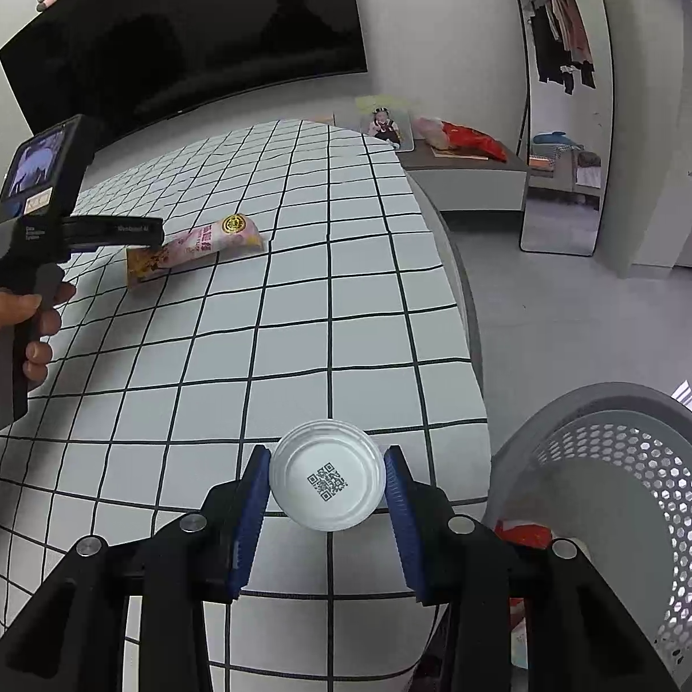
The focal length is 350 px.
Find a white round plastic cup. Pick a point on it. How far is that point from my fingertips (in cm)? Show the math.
Where the fingertips would meet: pixel (329, 473), depth ≈ 12.9 cm
White round plastic cup: pixel (325, 465), depth ≈ 12.5 cm
Forward = object depth - fingertip depth = 12.5 - 12.9 = -0.4 cm
Right of the fingertips ≈ -0.1 cm
Down from the fingertips ≈ -0.4 cm
Straight-line distance = √(forward² + right² + down²) = √((-0.4)² + (-0.1)² + (-0.4)²) = 0.6 cm
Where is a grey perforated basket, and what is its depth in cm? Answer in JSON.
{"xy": [618, 467], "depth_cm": 22.3}
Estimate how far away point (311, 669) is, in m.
0.11
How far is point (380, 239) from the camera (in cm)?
25.0
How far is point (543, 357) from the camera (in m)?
0.97
